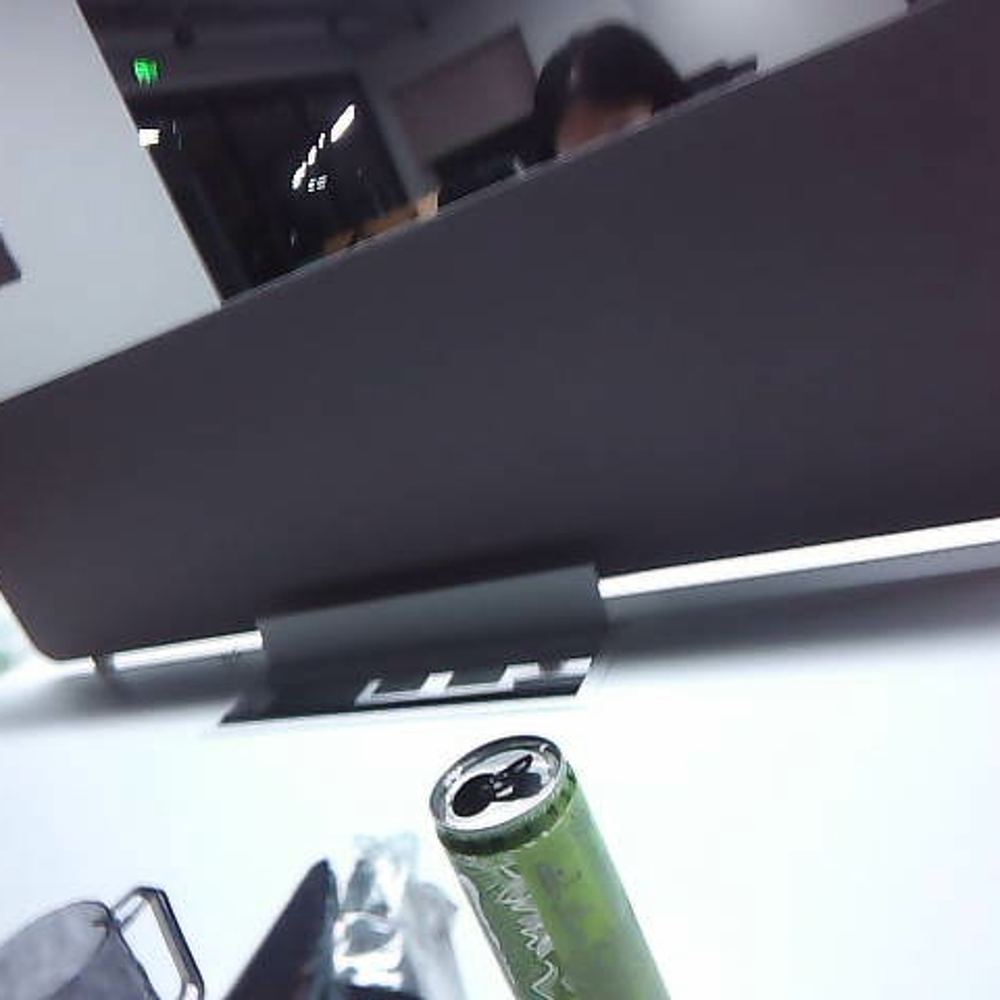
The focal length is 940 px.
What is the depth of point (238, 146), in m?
4.32
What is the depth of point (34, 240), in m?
3.18
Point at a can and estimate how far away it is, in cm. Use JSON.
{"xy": [557, 878], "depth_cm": 33.6}
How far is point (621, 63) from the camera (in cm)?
147.5
